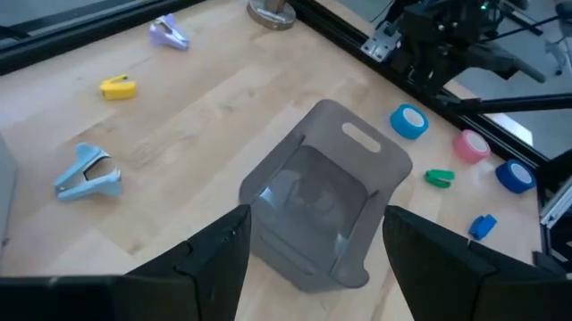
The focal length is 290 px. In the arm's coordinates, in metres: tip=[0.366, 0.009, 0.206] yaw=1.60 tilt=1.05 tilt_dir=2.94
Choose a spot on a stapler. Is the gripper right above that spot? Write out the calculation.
Stapler: at (105, 184)
Going straight down, the gripper lands at: (216, 313)
Offset right in the picture ≈ -0.124 m
Offset up in the picture ≈ 0.099 m
Picture right, in the arm's axes = (cos(yaw), sin(yaw)) = (cos(1.60), sin(1.60)) = (-0.029, 1.000)
Picture up, in the arm's axes = (-sin(yaw), cos(yaw)) = (-1.000, -0.029)
Move = offset right × picture right + offset up × picture up = -0.124 × (-0.029, 1.000) + 0.099 × (-1.000, -0.029) = (-0.095, -0.127) m
Target = tip + move = (0.366, 0.009) + (-0.095, -0.127) = (0.271, -0.118) m
Distance to move = √((-0.095)² + (-0.127)²) = 0.159 m
Lined up (within 0.02 m)? 0.159 ≥ 0.02, so no
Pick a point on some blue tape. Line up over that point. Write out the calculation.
Blue tape: at (409, 128)
Going straight down, the gripper lands at: (216, 313)
Offset right in the picture ≈ 0.278 m
Offset up in the picture ≈ 0.299 m
Picture right, in the arm's axes = (cos(yaw), sin(yaw)) = (cos(1.60), sin(1.60)) = (-0.029, 1.000)
Picture up, in the arm's axes = (-sin(yaw), cos(yaw)) = (-1.000, -0.029)
Move = offset right × picture right + offset up × picture up = 0.278 × (-0.029, 1.000) + 0.299 × (-1.000, -0.029) = (-0.307, 0.269) m
Target = tip + move = (0.366, 0.009) + (-0.307, 0.269) = (0.059, 0.278) m
Distance to move = √((-0.307)² + 0.269²) = 0.408 m
Lined up before the move (within 0.02 m)? 0.408 ≥ 0.02, so no
